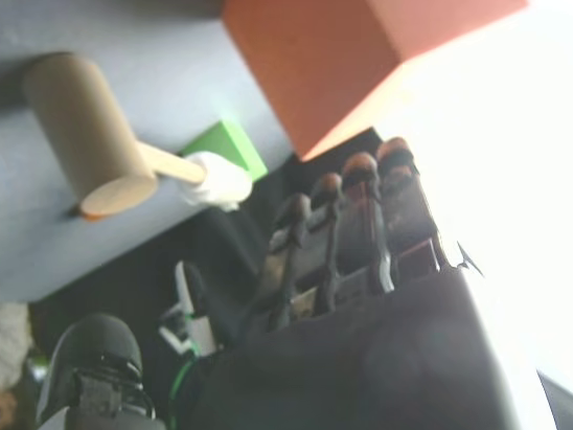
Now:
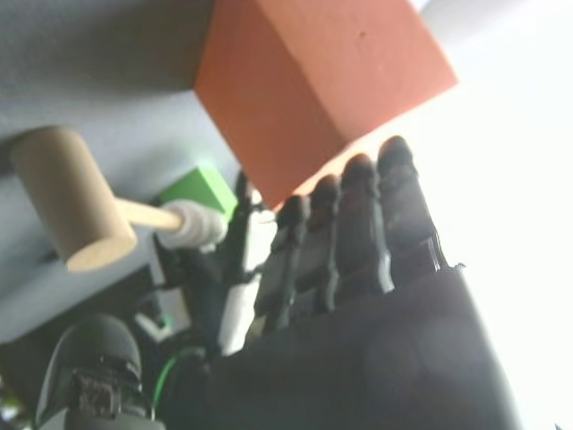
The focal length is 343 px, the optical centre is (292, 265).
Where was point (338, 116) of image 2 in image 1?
[394, 31]
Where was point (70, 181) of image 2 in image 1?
[86, 112]
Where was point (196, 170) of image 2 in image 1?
[219, 122]
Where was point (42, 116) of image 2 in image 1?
[55, 38]
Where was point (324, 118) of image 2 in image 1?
[377, 34]
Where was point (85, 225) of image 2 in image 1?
[101, 162]
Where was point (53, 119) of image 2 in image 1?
[69, 44]
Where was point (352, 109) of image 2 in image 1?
[412, 23]
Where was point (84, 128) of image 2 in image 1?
[103, 58]
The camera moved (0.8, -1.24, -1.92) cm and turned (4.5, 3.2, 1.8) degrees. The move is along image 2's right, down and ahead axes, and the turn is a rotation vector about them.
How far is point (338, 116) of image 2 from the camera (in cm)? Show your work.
In image 1: (394, 31)
Lens distortion: small
Without the rotation = (394, 31) rotated by (-4.5, -3.2, -1.8) degrees = (363, 69)
Disparity in y = 69 - 116 = -47 px
Pixels from centre = 69 - 265 = -196 px
Depth = (focal length × move down - pixels from centre × move ahead) / disparity = (343 × (-1.24) - (-196) × (-1.92)) / (-47) = (-425.32 - 376.32) / (-47) = -801.64 / (-47) = 17.1 cm
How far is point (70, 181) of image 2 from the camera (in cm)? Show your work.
In image 1: (86, 112)
Lens distortion: small
Without the rotation = (86, 112) rotated by (-4.5, -3.2, -1.8) degrees = (62, 145)
Disparity in y = 145 - 181 = -36 px
Pixels from centre = 145 - 265 = -120 px
Depth = (focal length × move down - pixels from centre × move ahead) / disparity = (343 × (-1.24) - (-120) × (-1.92)) / (-36) = (-425.32 - 230.4) / (-36) = -655.72 / (-36) = 18.2 cm
